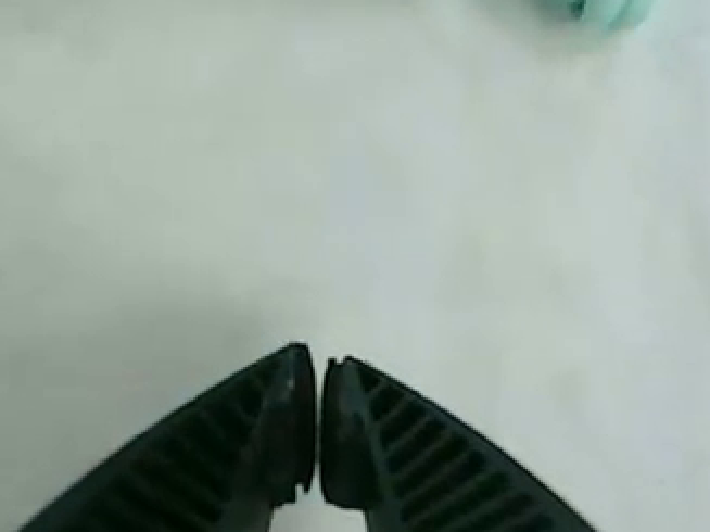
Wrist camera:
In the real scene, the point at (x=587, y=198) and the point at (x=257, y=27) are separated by 65 millimeters, point to point.
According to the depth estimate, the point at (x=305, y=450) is 131 millimeters from the camera.
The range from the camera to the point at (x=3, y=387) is 160 millimeters.
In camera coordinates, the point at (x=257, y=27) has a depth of 166 millimeters.
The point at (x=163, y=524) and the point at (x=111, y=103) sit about 84 millimeters from each other.
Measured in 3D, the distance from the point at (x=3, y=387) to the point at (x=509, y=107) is 97 millimeters.
